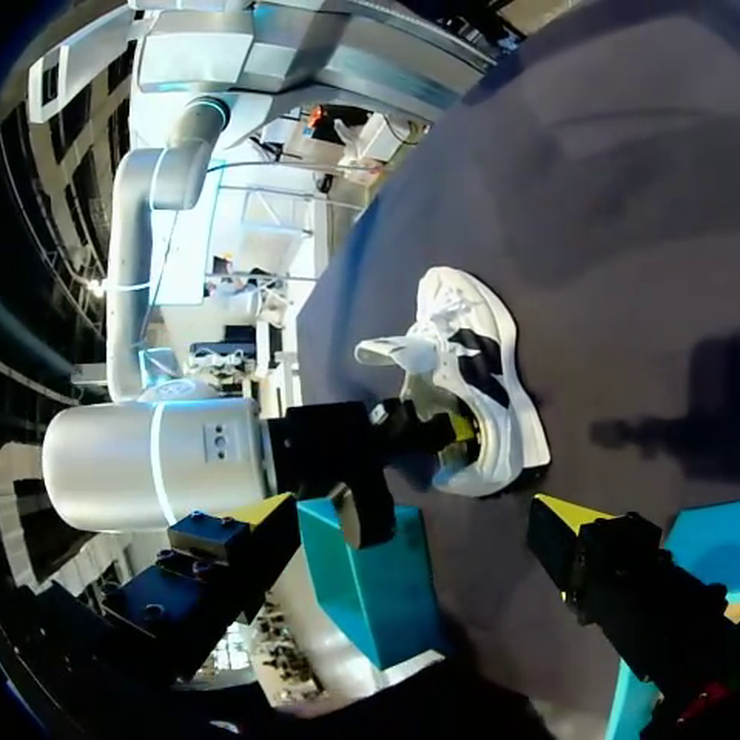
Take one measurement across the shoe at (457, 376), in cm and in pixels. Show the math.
True size ≈ 21.0 cm
Edges: (416, 308), (518, 476)
Size in pixels = √((518 - 416)² + (476 - 308)²) = 197 px
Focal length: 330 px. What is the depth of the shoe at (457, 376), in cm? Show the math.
Distance = focal length × true size / size in pixels = 330 × 21.0 / 197 = 35.2 cm
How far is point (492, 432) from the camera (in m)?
0.306
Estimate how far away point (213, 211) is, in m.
1.645
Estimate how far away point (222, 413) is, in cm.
19.1
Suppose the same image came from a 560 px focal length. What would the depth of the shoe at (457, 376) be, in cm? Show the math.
Distance = focal length × true size / size in pixels = 560 × 21.0 / 197 = 59.7 cm
